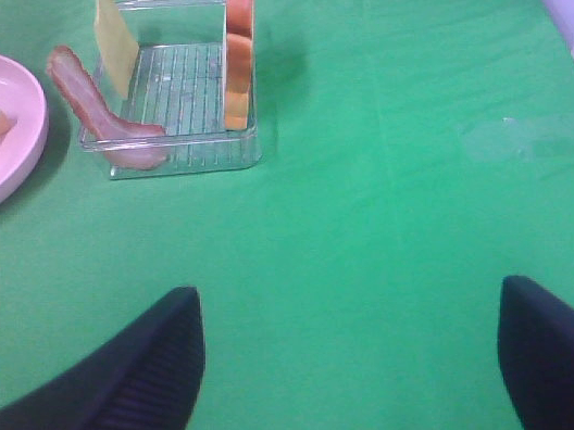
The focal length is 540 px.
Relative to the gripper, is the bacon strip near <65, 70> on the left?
yep
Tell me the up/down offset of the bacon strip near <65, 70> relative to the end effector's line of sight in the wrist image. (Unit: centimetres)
up 0.4 centimetres
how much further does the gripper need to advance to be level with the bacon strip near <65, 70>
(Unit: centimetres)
30.4 centimetres
